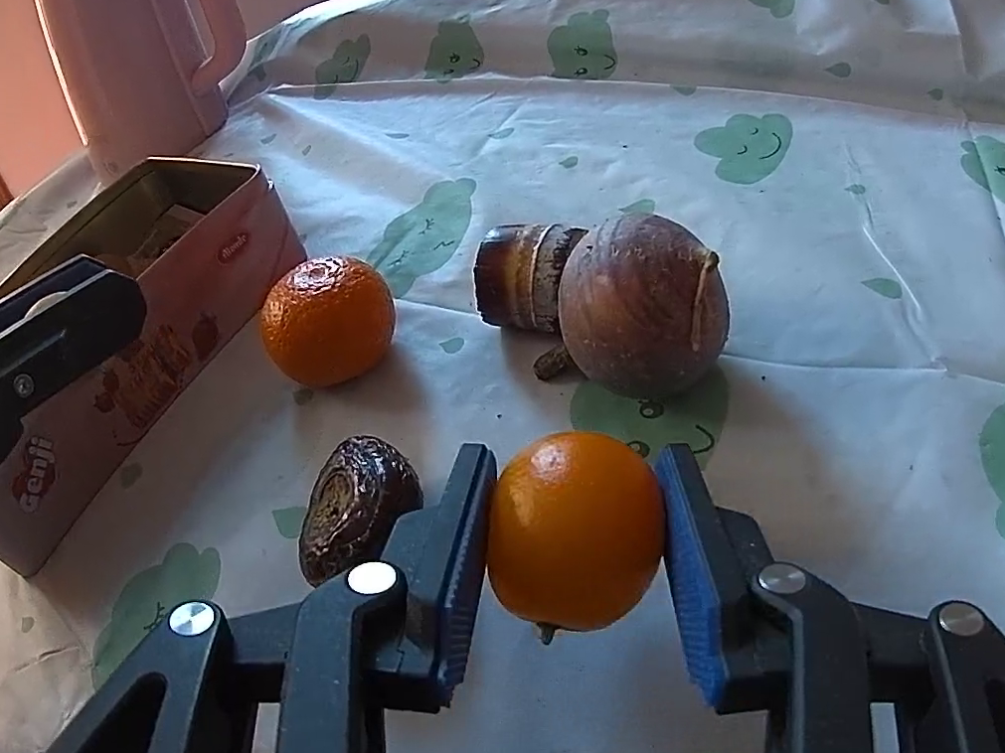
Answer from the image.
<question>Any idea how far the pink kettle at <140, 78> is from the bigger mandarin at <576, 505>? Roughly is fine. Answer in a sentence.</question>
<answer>Measured in 3D, the distance from the pink kettle at <140, 78> to the bigger mandarin at <576, 505> is 19 inches.</answer>
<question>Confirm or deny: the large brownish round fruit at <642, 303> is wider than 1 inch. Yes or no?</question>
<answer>Yes</answer>
